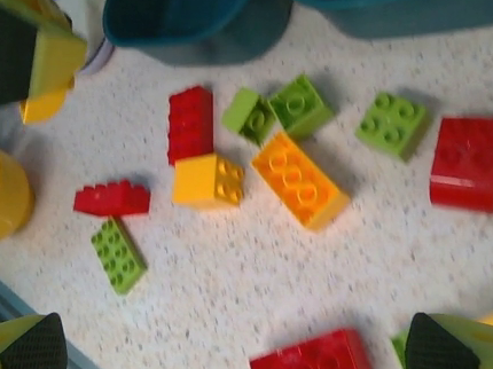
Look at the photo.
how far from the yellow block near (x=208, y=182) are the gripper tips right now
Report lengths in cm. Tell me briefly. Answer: About 22.2 centimeters straight-line.
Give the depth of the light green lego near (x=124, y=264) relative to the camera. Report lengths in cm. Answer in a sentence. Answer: Its depth is about 36.5 centimeters.
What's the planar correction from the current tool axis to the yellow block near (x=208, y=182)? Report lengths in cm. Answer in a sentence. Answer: Go 1.7 centimeters left and 7.3 centimeters down.
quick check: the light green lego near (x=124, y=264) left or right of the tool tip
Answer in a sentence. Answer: The answer is left.
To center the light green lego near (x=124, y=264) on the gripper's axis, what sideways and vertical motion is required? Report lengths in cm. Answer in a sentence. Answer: Shift 8.7 centimeters left and 15.8 centimeters down.
